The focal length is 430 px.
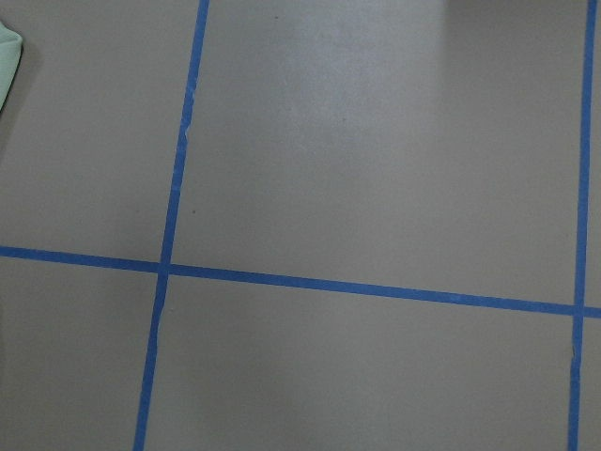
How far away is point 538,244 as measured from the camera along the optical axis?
42.6 cm

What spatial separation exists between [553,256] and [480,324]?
3.94 inches

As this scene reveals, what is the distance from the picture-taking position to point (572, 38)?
1.473 feet

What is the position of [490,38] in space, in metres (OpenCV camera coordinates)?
(0.195, -0.192, 0.447)

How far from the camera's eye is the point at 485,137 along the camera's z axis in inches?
17.17

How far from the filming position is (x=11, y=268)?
1.350 feet

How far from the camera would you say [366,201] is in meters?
0.427

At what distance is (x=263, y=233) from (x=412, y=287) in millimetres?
154

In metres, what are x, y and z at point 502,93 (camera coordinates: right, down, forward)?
(0.205, -0.133, 0.441)

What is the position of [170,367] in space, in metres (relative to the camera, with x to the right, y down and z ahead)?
(-0.123, 0.134, 0.406)

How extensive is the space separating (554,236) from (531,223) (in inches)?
1.01

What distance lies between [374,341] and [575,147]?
28.1cm

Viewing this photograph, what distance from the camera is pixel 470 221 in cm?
42.7

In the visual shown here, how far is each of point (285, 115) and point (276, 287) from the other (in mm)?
171

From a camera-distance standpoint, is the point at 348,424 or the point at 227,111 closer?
the point at 348,424

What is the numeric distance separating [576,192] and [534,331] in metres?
0.145

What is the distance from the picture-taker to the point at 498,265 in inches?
16.68

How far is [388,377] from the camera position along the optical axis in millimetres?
410

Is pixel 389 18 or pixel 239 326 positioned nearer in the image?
pixel 239 326

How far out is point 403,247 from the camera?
1.388 ft
